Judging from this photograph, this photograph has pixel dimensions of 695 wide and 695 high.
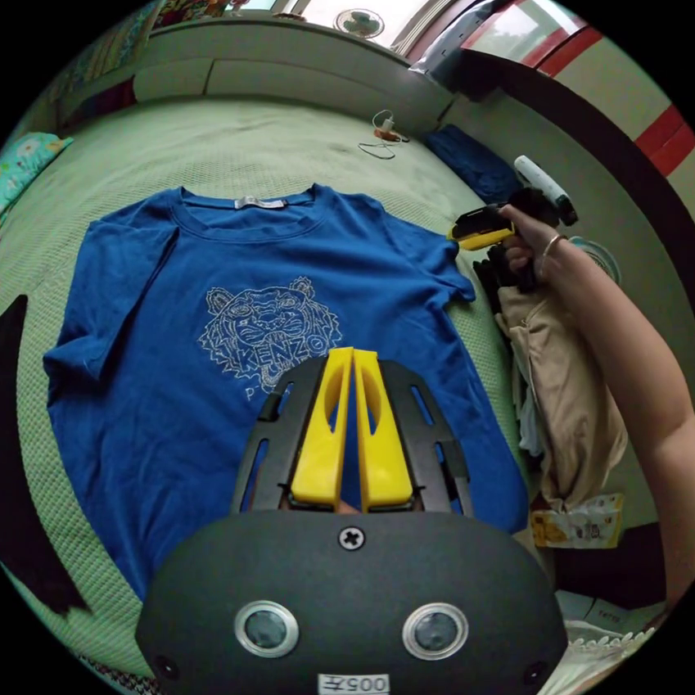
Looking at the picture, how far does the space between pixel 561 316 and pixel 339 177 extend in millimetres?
654

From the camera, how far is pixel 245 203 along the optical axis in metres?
0.355

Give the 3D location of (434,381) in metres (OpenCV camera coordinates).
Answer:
(0.145, 0.054, 0.365)

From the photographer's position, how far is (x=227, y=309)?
0.928 ft

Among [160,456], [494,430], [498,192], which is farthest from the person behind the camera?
[498,192]

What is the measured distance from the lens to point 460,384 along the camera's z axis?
0.375 metres

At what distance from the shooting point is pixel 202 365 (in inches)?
9.65

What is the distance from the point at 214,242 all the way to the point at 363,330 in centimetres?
27.4

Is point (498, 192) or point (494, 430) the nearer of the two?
point (494, 430)

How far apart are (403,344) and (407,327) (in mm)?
37

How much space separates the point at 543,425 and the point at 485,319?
0.280 m

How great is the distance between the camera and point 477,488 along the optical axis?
30.6 centimetres

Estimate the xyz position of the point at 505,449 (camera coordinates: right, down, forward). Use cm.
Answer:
(31.0, 19.5, 35.6)

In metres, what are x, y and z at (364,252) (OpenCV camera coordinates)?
(0.032, -0.182, 0.420)

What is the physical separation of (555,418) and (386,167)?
1010 millimetres

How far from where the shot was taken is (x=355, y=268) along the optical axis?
40.0 centimetres

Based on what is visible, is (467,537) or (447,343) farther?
(447,343)

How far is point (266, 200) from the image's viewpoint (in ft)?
1.300

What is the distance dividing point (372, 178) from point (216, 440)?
0.822m

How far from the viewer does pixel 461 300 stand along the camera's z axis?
47.5 cm

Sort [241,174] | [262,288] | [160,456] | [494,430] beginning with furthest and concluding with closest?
[241,174]
[494,430]
[262,288]
[160,456]

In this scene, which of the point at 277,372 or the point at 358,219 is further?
the point at 358,219

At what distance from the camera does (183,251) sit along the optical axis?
0.926 feet
